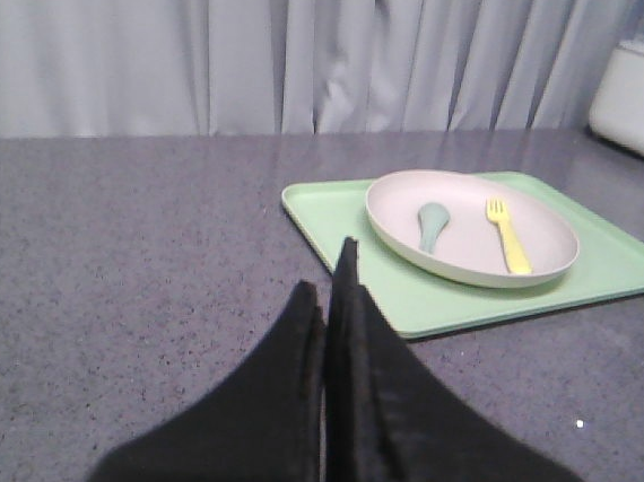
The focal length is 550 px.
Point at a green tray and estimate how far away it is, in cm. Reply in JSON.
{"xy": [421, 304], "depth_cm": 48.5}
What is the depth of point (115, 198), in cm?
59.0
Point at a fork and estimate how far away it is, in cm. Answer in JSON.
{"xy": [497, 211], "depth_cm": 65.8}
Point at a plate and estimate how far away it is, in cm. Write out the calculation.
Location: (467, 255)
Opposite edges: (366, 199), (574, 260)
Span in the image = sqrt((574 - 366)^2 + (260 - 199)^2) = 217 px
Real span ≈ 21.5 cm
Distance from the camera = focal length * real span / span in the image = 550 * 21.5 / 217 = 54.5 cm
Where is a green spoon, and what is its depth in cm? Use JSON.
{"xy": [434, 217], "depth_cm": 60.7}
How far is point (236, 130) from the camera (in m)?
0.807
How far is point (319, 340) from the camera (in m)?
0.108
